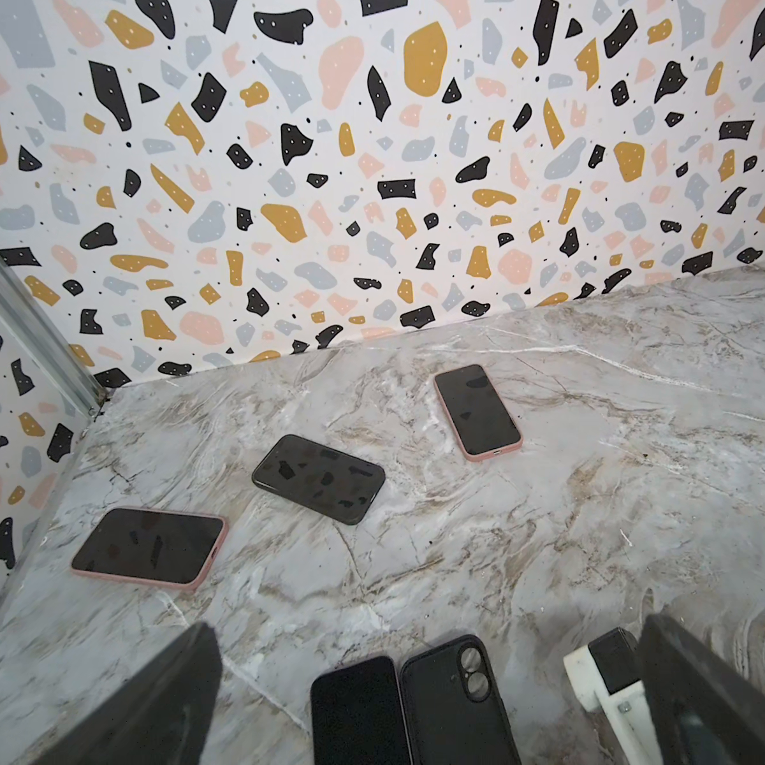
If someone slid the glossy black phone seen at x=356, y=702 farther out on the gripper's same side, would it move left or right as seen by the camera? left
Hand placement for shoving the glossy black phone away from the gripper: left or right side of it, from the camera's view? right
